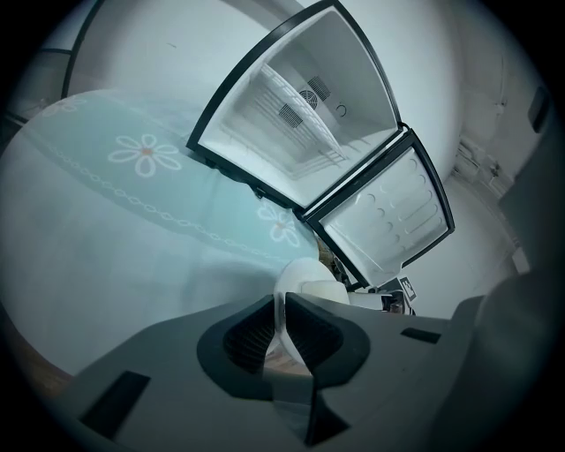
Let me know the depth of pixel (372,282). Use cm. It's roughly 42.9 centimetres from the lens.
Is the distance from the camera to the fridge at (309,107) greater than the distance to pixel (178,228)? Yes
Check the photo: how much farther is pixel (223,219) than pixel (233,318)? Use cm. About 17.1 centimetres further away.
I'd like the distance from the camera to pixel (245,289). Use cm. About 18.4 centimetres from the camera.
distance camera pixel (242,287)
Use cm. About 18.1 centimetres.
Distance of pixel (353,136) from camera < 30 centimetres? No
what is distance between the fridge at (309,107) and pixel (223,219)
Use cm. They're about 32.0 centimetres apart.
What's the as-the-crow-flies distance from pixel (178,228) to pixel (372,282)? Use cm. Close to 59.9 centimetres.
